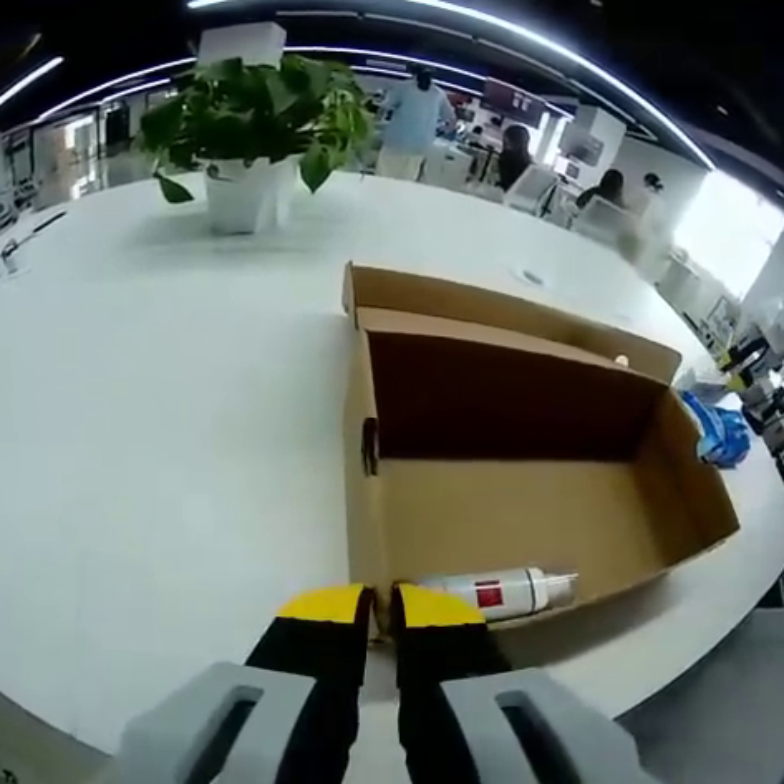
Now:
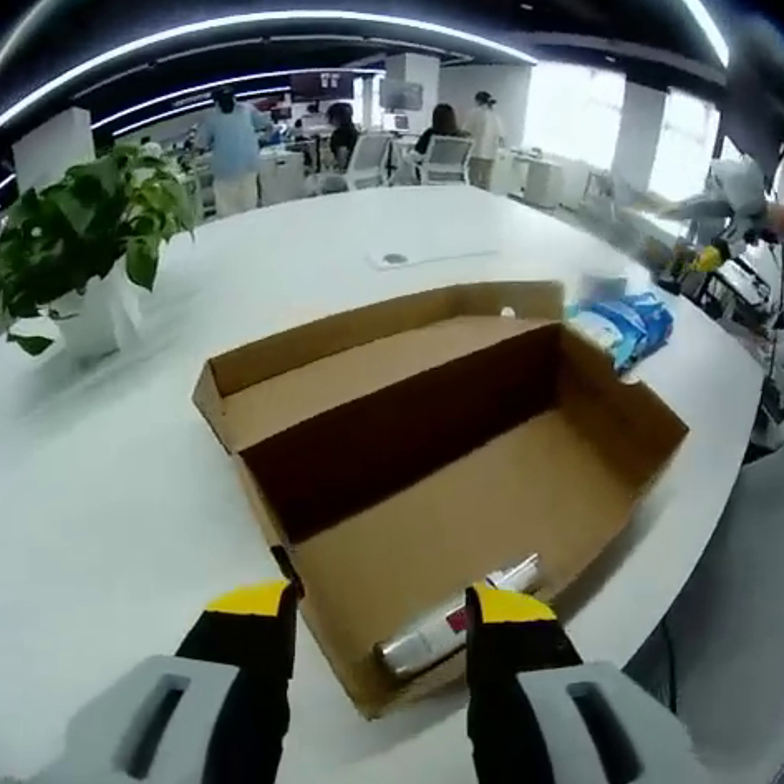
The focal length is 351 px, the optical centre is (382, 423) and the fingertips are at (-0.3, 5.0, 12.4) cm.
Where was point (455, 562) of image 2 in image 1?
[501, 543]
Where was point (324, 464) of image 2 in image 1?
[427, 393]
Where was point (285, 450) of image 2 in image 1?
[404, 357]
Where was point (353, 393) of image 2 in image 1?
[483, 341]
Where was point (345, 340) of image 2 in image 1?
[472, 313]
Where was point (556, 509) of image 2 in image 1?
[600, 545]
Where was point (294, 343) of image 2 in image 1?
[427, 292]
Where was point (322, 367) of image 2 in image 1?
[447, 322]
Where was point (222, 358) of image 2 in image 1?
[362, 270]
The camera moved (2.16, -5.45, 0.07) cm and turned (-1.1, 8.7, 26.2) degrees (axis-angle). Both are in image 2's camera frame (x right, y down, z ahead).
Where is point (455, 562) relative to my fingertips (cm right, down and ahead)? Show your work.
Same point in image 1: (501, 543)
Lens distortion: small
With the camera's turn undone = (501, 543) rotated by (1.1, -8.7, -26.2) degrees = (482, 481)
Disparity in y = 481 - 562 = -81 px
Pixels from centre = 481 - 423 = 58 px
Depth = (focal length * move down - pixels from centre * move ahead) / disparity = (351 * (-5.45) - 58 * 0.07) / (-81) = (-1912.95 - 4.06) / (-81) = -1917.01 / (-81) = 23.7 cm
Right of the camera ~ 5.3 cm
Down from the camera ~ 10.1 cm
Offset = (right, down, depth) - fingertips = (5.3, 10.1, 23.7) - (-0.3, 5.0, 12.4) = (5.6, 5.1, 11.3) cm
Between the fingers? no
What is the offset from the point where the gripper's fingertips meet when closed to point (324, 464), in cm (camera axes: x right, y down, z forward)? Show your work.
Same point in image 1: (427, 393)
Lens distortion: small
With the camera's turn undone = (427, 393) rotated by (1.1, -8.7, -26.2) degrees = (356, 382)
Disparity in y = 382 - 464 = -82 px
Pixels from centre = 382 - 423 = -41 px
Depth = (focal length * move down - pixels from centre * move ahead) / disparity = (351 * (-5.45) - (-41) * 0.07) / (-82) = (-1912.95 - (-2.87)) / (-82) = -1910.08 / (-82) = 23.3 cm
Right of the camera = (x - centre x) * depth / focal length = (324 - 382) * 23.3 / 351 = -3.9 cm
Down from the camera = (y - centre y) * depth / focal length = (464 - 423) * 23.3 / 351 = 2.7 cm
Offset = (right, down, depth) - fingertips = (-3.9, 2.7, 23.3) - (-0.3, 5.0, 12.4) = (-3.6, -2.3, 10.9) cm
Between the fingers? no
